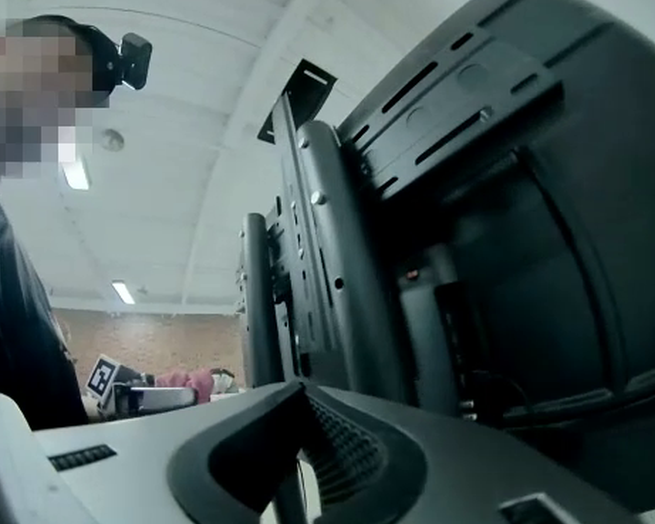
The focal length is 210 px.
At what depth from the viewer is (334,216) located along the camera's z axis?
0.635 ft

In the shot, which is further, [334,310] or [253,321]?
[253,321]

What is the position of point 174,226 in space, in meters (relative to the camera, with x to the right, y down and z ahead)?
(-1.800, -0.449, 2.160)

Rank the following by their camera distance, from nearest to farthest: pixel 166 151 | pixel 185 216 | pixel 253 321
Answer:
pixel 253 321, pixel 166 151, pixel 185 216

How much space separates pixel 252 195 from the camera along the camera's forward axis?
213.2 centimetres

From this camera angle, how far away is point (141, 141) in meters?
1.214

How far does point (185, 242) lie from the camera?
2449 millimetres

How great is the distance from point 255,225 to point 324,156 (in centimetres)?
20.9

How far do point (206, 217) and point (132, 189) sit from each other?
0.845 metres

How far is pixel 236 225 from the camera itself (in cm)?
249.8

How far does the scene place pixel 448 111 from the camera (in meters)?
0.161

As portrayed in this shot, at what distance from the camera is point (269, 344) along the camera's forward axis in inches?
11.58

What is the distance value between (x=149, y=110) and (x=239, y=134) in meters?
0.697

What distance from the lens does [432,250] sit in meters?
0.225

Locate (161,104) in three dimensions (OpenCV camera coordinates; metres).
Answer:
(-1.120, -1.135, 1.055)

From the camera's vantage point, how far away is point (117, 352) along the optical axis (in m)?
2.694

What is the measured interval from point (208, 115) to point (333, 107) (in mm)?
942

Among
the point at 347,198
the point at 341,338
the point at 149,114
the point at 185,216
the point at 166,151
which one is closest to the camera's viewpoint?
the point at 341,338

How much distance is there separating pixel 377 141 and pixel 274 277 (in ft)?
0.831

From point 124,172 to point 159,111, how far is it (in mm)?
723

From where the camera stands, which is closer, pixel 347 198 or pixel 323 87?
pixel 347 198

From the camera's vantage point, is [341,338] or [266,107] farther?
[266,107]

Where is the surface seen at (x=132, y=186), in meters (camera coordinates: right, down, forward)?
(-1.819, -0.757, 1.517)
